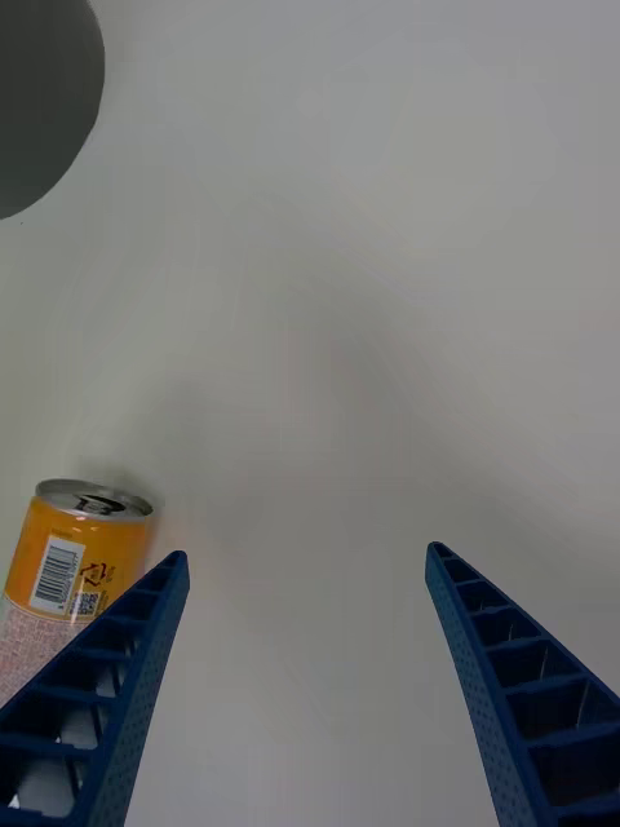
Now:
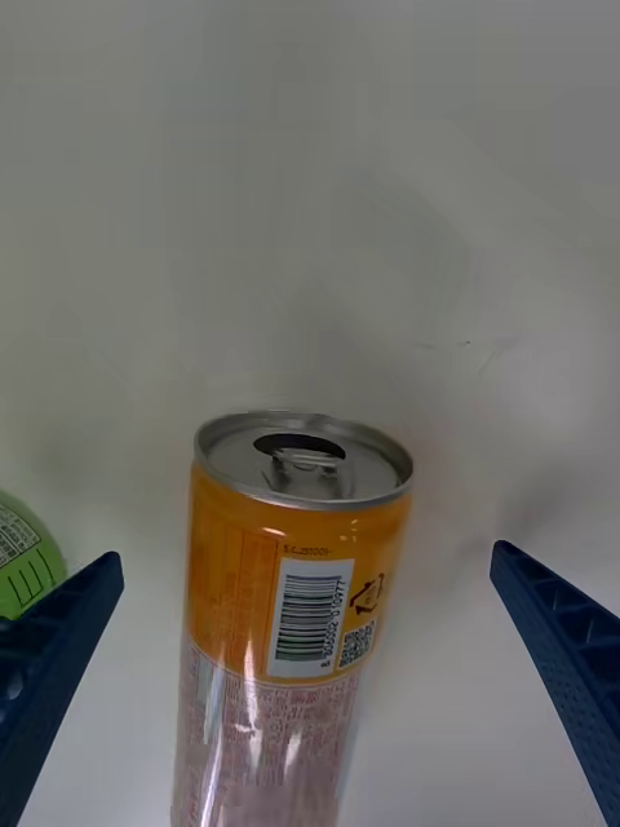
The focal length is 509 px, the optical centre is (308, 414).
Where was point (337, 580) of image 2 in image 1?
[74, 555]
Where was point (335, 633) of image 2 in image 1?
[69, 589]
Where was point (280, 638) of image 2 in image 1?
[40, 583]
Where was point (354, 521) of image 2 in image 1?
[89, 525]
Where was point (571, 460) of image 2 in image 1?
[247, 541]
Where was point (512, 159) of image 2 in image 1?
[233, 380]
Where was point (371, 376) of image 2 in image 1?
[158, 476]
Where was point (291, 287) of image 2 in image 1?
[130, 422]
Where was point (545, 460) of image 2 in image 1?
[235, 539]
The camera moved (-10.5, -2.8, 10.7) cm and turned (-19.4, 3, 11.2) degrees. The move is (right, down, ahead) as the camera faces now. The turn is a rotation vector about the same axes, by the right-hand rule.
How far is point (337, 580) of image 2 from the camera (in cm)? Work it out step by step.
Same point in image 1: (74, 555)
Lens distortion: small
With the camera's turn undone = (74, 555) rotated by (19.4, -3, -11.2) degrees = (68, 425)
Disparity in x = 68 - 337 = -269 px
Pixels from centre = 68 - 308 = -240 px
Depth = (focal length * move right - pixels from centre * move ahead) / disparity = (509 * (-10.5) - (-240) * 10.7) / (-269) = (-5344.5 - (-2568)) / (-269) = -2776.5 / (-269) = 10.3 cm
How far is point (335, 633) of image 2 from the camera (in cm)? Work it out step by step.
Same point in image 1: (69, 589)
Lens distortion: small
With the camera's turn undone = (69, 589) rotated by (19.4, -3, -11.2) degrees = (74, 456)
Disparity in x = 74 - 335 = -261 px
Pixels from centre = 74 - 308 = -234 px
Depth = (focal length * move right - pixels from centre * move ahead) / disparity = (509 * (-10.5) - (-234) * 10.7) / (-261) = (-5344.5 - (-2503.8)) / (-261) = -2840.7 / (-261) = 10.9 cm
